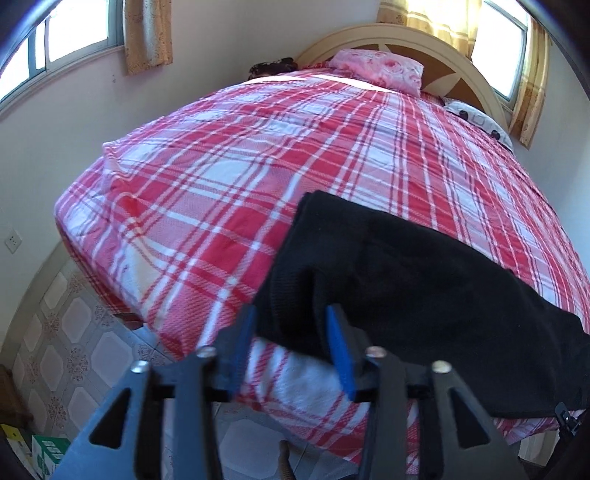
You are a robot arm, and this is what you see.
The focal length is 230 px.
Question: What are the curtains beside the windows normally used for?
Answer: They are used to block light and give privacy.

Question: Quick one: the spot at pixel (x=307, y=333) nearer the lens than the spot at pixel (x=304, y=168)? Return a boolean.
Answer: True

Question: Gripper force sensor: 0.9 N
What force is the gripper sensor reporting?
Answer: The gripper force sensor reports 0.9 N.

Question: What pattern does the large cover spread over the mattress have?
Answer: It has a red and white plaid pattern.

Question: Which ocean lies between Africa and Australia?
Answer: The Indian Ocean lies between Africa and Australia.

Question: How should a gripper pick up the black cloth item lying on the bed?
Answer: Pinch a fold and lift gently

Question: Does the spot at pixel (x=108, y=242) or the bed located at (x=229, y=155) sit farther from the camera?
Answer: The bed located at (x=229, y=155).

